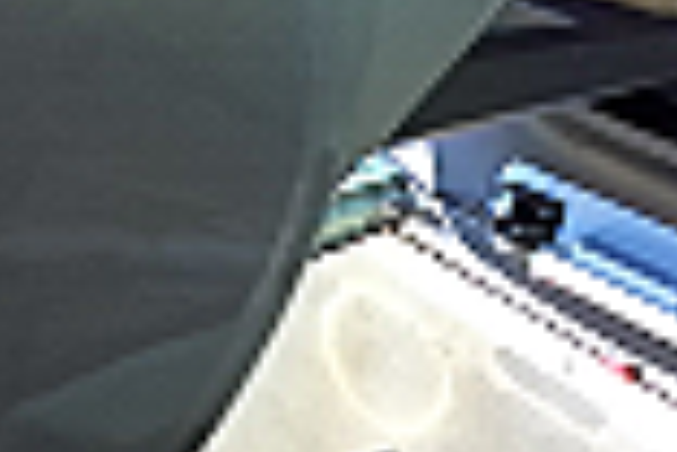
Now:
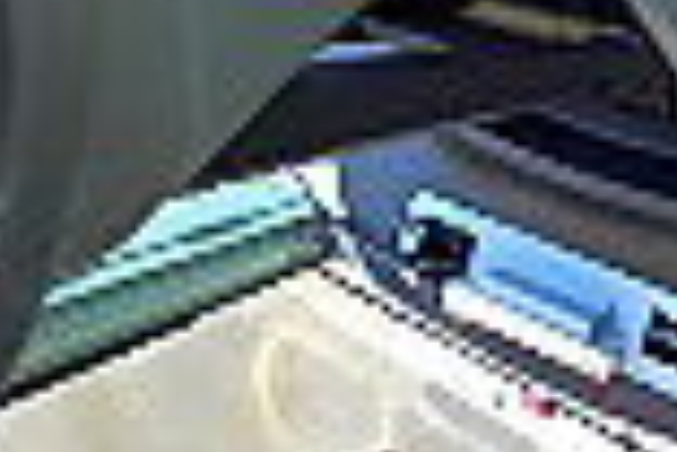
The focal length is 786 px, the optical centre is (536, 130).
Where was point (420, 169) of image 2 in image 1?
[520, 143]
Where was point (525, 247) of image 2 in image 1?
[622, 220]
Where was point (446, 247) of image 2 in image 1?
[533, 213]
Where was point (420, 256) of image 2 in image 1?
[513, 222]
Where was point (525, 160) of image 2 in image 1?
[624, 134]
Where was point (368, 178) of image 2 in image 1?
[465, 151]
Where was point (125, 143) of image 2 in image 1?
[331, 102]
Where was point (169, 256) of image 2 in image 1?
hidden
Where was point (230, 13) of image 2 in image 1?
out of view
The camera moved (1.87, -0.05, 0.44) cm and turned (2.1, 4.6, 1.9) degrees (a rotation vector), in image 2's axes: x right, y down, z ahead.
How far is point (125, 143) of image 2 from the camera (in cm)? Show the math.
In image 1: (331, 102)
Lens distortion: small
Corrected for the turn = (331, 102) rotated by (-2.1, -4.6, -1.9) degrees = (262, 139)
Disparity in x = 262 - 125 = 137 px
Pixels from centre = 262 - 536 = -274 px
Depth = (focal length * move right - pixels from centre * move ahead) / disparity = (786 * 1.87 - (-274) * 0.44) / 137 = (1469.82 - (-120.56)) / 137 = 1590.38 / 137 = 11.6 cm
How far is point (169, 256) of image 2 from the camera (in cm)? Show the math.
In image 1: hidden, so can't triangulate
Depth by eye ≈ 86.2 cm
